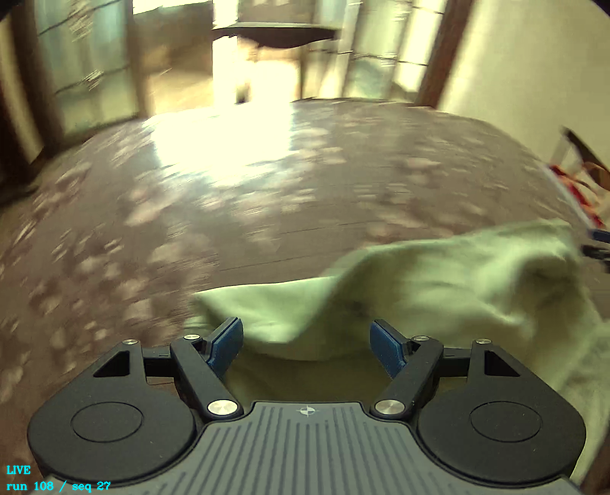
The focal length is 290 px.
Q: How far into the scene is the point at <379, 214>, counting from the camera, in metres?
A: 0.353
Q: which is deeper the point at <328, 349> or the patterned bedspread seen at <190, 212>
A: patterned bedspread seen at <190, 212>
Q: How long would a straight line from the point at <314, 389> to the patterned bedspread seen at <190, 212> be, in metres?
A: 0.240
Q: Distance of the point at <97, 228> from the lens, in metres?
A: 0.289
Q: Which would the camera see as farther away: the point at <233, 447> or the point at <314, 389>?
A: point at <314, 389>
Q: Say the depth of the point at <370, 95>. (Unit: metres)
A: 2.244
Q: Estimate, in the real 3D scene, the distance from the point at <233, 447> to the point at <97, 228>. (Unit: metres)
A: 0.356
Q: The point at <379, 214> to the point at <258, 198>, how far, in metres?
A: 0.152
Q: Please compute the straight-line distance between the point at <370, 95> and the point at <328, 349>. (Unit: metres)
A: 2.607
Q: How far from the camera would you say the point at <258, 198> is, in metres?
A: 0.345
